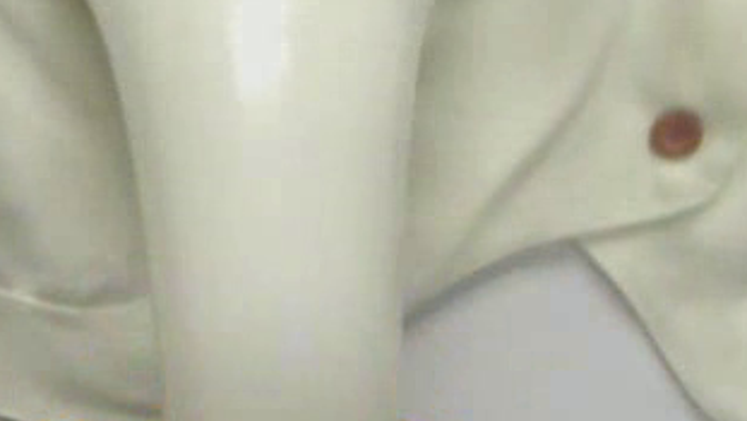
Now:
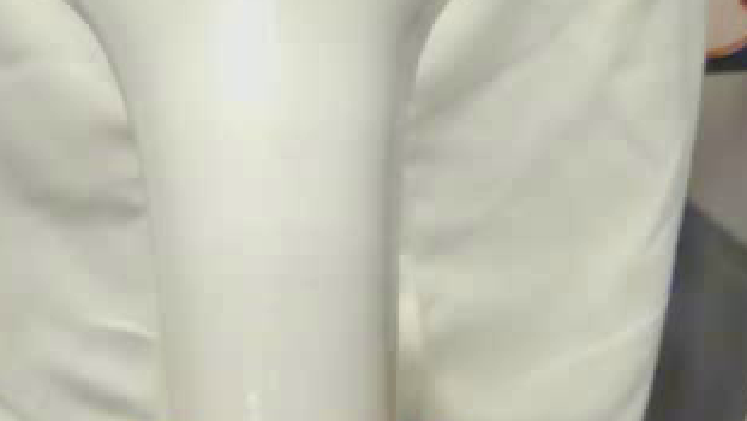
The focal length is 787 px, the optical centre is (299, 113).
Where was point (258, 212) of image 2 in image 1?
moved
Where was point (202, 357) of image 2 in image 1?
moved
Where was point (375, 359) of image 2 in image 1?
moved
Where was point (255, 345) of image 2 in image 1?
moved
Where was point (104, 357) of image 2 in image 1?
out of view
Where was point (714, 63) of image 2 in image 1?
out of view
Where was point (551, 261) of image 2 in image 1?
out of view
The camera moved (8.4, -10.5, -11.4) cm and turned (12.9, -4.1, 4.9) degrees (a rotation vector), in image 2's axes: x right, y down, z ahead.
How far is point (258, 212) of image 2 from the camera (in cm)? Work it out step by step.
In image 1: it moved, so can't triangulate
Depth ≈ 11.4 cm
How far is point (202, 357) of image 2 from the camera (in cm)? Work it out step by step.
In image 1: it moved, so can't triangulate
Depth ≈ 11.2 cm
